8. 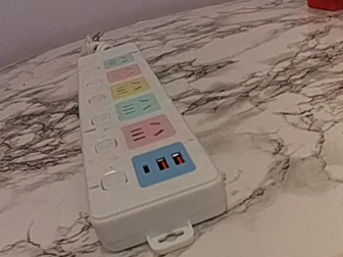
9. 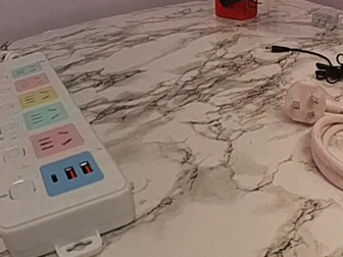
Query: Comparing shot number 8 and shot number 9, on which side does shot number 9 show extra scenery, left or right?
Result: Right
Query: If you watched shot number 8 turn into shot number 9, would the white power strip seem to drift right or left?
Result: Left
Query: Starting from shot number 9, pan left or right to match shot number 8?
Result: Left
